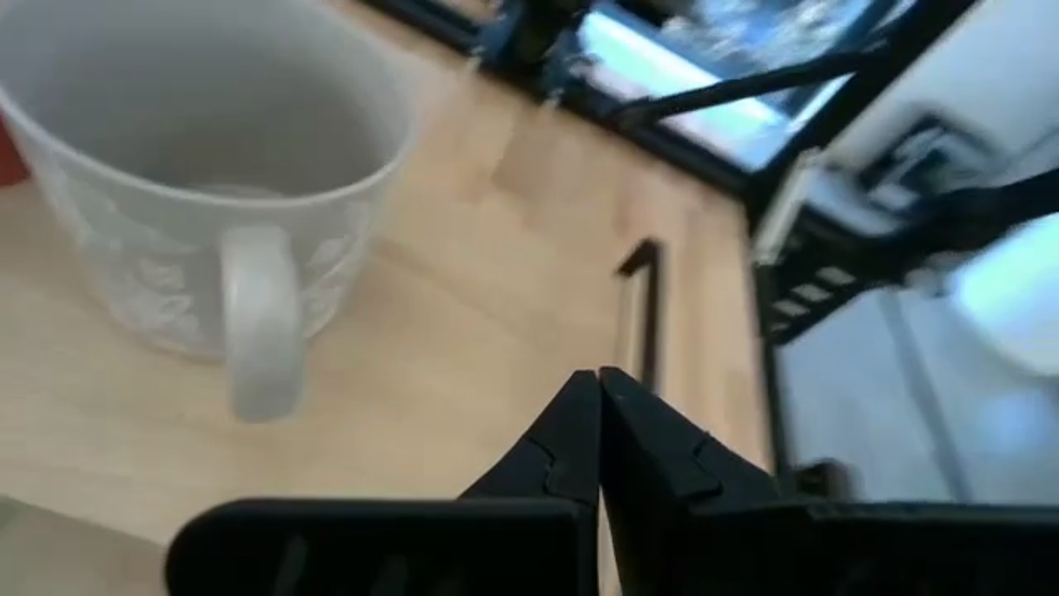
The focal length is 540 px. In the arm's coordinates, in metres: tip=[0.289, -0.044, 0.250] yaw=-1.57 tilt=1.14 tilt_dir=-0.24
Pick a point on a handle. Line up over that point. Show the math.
Handle: pixel (258, 272)
Spot straight below the gripper: (417, 553)
Offset right in the picture ≈ -0.070 m
Offset up in the picture ≈ 0.032 m
Picture right, in the arm's axes = (cos(yaw), sin(yaw)) = (cos(-1.57), sin(-1.57)) = (0.001, -1.000)
Picture up, in the arm's axes = (-sin(yaw), cos(yaw)) = (1.000, 0.001)
Move = offset right × picture right + offset up × picture up = -0.070 × (0.001, -1.000) + 0.032 × (1.000, 0.001) = (0.032, 0.070) m
Target = tip + move = (0.289, -0.044) + (0.032, 0.070) = (0.321, 0.026) m
Distance to move = √(0.032² + 0.070²) = 0.077 m
Already lined up (within 0.02 m)? 0.077 ≥ 0.02, so no
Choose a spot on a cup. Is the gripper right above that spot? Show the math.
Cup: pixel (207, 115)
Spot straight below the gripper: (417, 553)
Offset right in the picture ≈ -0.119 m
Offset up in the picture ≈ 0.136 m
Picture right, in the arm's axes = (cos(yaw), sin(yaw)) = (cos(-1.57), sin(-1.57)) = (0.001, -1.000)
Picture up, in the arm's axes = (-sin(yaw), cos(yaw)) = (1.000, 0.001)
Move = offset right × picture right + offset up × picture up = -0.119 × (0.001, -1.000) + 0.136 × (1.000, 0.001) = (0.136, 0.119) m
Target = tip + move = (0.289, -0.044) + (0.136, 0.119) = (0.425, 0.075) m
Distance to move = √(0.136² + 0.119²) = 0.181 m
Lined up (within 0.02 m)? 0.181 ≥ 0.02, so no
